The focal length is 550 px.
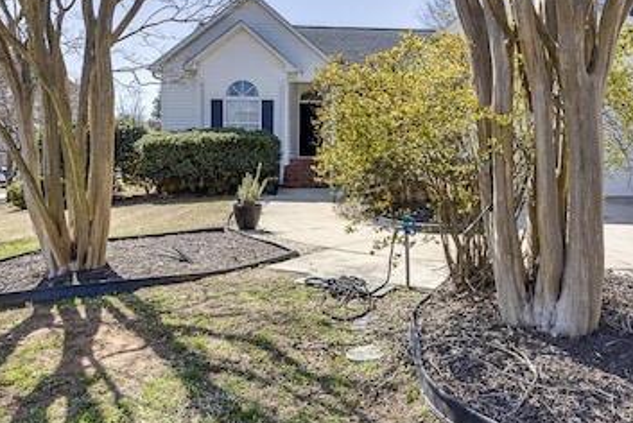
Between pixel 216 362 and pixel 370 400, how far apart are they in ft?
3.48

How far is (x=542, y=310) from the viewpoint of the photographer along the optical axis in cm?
323

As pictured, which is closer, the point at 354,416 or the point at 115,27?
the point at 354,416

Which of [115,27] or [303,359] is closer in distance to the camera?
[303,359]

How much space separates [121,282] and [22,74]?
2.32 metres

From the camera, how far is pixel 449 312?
3.87 meters

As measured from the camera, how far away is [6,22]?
5.84m

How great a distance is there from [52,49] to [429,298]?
170 inches

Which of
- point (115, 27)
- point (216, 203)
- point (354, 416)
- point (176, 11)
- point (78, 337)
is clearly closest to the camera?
point (354, 416)

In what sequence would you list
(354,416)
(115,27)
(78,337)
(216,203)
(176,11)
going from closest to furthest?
(354,416) → (78,337) → (115,27) → (176,11) → (216,203)

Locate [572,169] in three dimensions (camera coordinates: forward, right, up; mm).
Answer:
(2939, 1459, 235)

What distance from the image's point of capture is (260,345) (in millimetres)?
3843

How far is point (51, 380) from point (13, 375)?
286mm

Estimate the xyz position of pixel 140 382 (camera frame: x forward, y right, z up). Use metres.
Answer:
(3.42, -0.97, -0.96)

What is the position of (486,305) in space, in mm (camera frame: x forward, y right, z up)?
(3853, 1223, -667)

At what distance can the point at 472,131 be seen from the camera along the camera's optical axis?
375 centimetres

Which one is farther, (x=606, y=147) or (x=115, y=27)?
(x=115, y=27)

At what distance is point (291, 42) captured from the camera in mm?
16114

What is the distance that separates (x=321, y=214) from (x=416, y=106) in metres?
6.42

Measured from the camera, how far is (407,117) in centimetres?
368

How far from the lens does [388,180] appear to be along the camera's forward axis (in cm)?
430

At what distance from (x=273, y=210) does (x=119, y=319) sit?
612 centimetres

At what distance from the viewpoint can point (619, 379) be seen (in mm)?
2673
